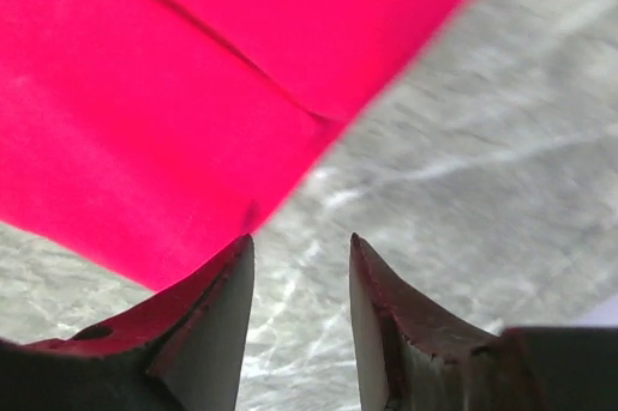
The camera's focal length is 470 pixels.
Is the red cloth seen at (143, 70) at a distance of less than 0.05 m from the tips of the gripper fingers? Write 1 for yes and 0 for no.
0
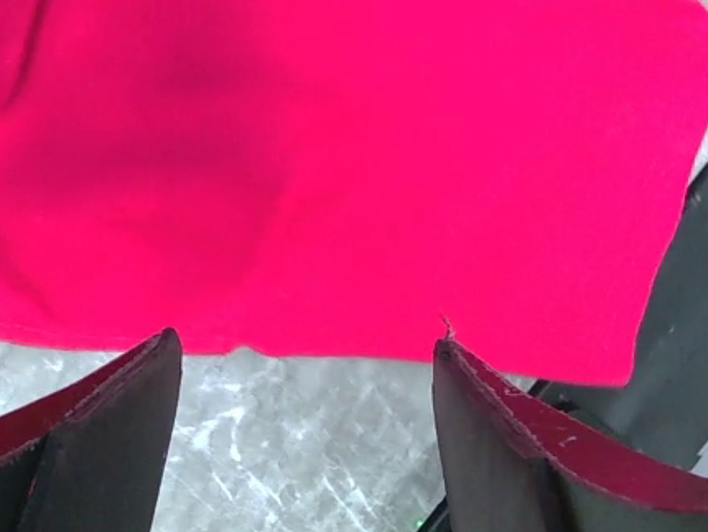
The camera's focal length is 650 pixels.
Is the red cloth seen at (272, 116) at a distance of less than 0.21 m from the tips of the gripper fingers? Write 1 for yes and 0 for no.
1
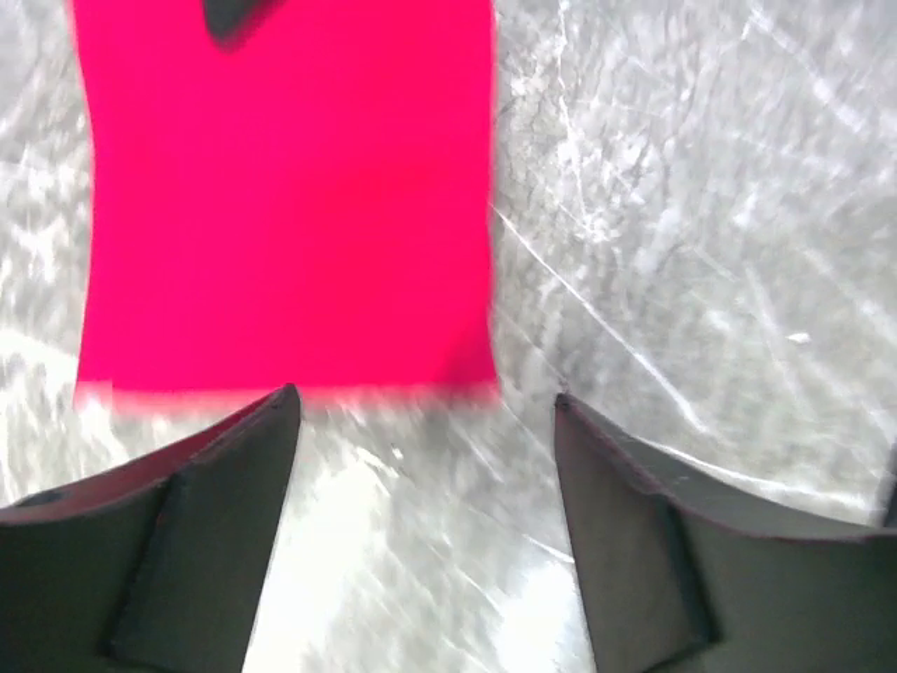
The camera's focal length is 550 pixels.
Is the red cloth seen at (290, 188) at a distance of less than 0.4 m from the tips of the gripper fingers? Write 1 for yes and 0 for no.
1
